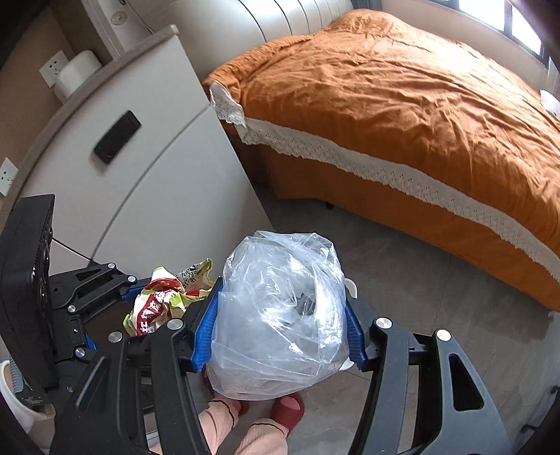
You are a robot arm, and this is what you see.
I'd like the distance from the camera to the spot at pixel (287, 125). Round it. Looks like 19 inches.
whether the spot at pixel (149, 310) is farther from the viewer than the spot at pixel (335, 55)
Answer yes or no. No
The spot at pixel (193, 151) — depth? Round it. About 13 inches from the camera.
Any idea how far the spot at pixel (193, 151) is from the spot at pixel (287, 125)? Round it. About 10 inches apart.
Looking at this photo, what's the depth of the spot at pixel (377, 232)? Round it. Maybe 31 inches.
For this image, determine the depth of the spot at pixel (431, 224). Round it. Looks like 20 inches.
